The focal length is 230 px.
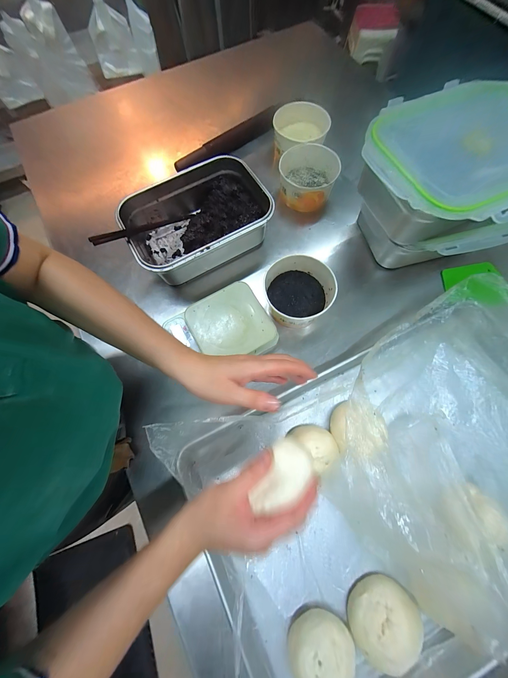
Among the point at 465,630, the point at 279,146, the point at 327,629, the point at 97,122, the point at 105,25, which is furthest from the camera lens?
the point at 105,25

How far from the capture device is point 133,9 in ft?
4.25

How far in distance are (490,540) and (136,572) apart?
0.40 m

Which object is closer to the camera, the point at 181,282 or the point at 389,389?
the point at 389,389

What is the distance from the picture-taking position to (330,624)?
0.31m

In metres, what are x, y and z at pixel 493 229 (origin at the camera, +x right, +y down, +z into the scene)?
(0.416, -0.189, 0.402)

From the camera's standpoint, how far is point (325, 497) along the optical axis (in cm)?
37.0

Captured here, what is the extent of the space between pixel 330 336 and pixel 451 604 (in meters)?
0.38

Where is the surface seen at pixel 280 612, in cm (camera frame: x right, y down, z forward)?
(3.8, 39.4, 33.4)

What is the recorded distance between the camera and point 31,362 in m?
0.19

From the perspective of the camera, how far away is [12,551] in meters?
0.16

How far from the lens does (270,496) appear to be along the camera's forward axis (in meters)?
0.22

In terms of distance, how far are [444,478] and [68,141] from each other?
1.89 m

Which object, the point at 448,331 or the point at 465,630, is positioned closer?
the point at 465,630

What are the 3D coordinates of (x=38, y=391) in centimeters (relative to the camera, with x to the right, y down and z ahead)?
(-17.8, 4.3, 19.1)

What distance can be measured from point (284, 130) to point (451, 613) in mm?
912

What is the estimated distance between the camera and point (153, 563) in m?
0.22

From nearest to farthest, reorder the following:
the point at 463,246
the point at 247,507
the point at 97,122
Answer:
1. the point at 247,507
2. the point at 463,246
3. the point at 97,122

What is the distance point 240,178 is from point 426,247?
0.39 meters

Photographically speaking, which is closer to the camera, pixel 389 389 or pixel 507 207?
pixel 507 207

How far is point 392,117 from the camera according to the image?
0.32 meters

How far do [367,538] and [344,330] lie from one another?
0.34m

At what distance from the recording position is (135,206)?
1.562 feet
